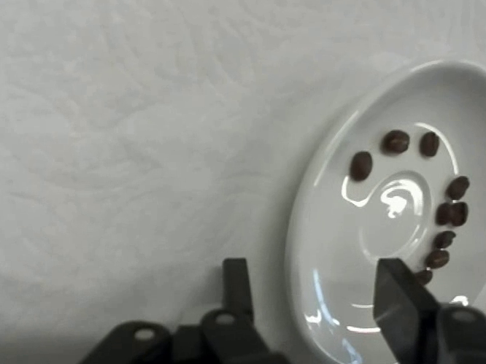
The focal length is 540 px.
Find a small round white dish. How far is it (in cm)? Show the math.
Position in the image: (363, 221)
Edges: (322, 355), (485, 70)
Size in pixels = sqrt((485 - 322)**2 + (355 - 70)**2) = 328 px
Actual size ~ 11.3 cm
Distance from the camera = focal length * actual size / size in pixels = 540 * 11.3 / 328 = 18.6 cm
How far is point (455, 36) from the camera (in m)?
0.191
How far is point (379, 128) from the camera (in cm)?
17.6
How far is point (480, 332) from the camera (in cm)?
11.9
